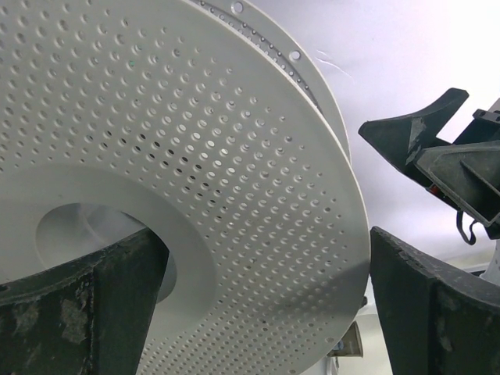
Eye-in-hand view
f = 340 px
required lateral move for the grey perforated spool disc at pixel (x=127, y=111): left
